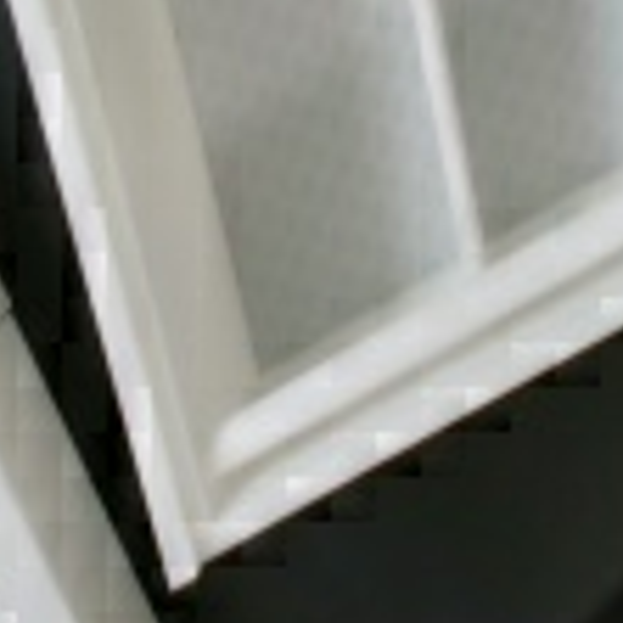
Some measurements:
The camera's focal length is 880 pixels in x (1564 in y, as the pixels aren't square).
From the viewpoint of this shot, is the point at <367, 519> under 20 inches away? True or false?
True.
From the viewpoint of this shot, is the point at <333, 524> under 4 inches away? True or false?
False.
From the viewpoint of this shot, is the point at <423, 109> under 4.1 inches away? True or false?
False.
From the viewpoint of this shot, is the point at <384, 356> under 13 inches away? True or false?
True.
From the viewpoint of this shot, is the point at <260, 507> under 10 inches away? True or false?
True.
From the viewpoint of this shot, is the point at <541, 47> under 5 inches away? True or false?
False.
